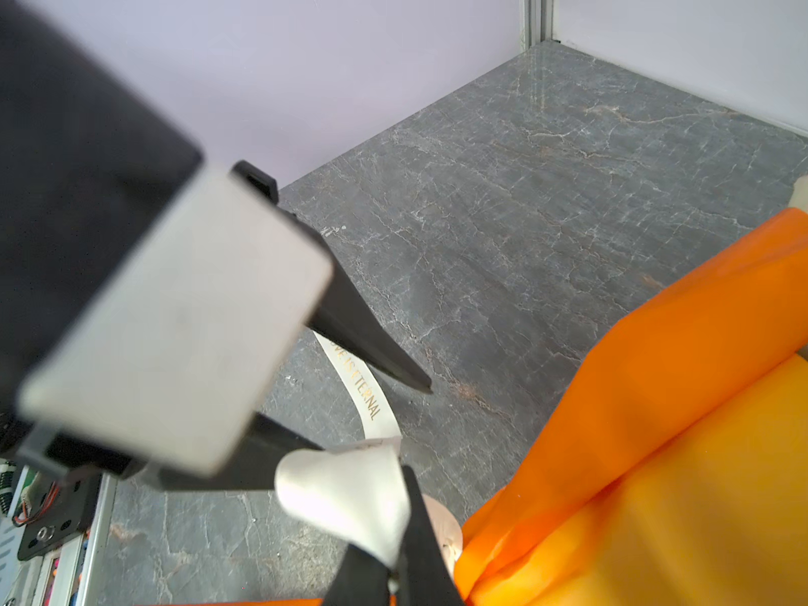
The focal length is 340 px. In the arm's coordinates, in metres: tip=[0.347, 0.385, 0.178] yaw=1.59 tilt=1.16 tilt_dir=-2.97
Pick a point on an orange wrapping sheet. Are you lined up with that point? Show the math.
Orange wrapping sheet: pixel (730, 320)
Spot straight below the gripper: (387, 485)
Offset right in the image ≈ 0.138 m
Offset up in the image ≈ 0.064 m
Image right, in the arm's axes = (cos(yaw), sin(yaw)) = (cos(1.59), sin(1.59)) = (-0.019, 1.000)
Image up, in the arm's axes = (-sin(yaw), cos(yaw)) = (-1.000, -0.019)
Move = offset right × image right + offset up × image up = 0.138 × (-0.019, 1.000) + 0.064 × (-1.000, -0.019) = (-0.067, 0.137) m
Target = tip + move = (0.347, 0.385) + (-0.067, 0.137) = (0.280, 0.522) m
Distance to move = √((-0.067)² + 0.137²) = 0.153 m
Lined up (within 0.02 m)? 0.153 ≥ 0.02, so no
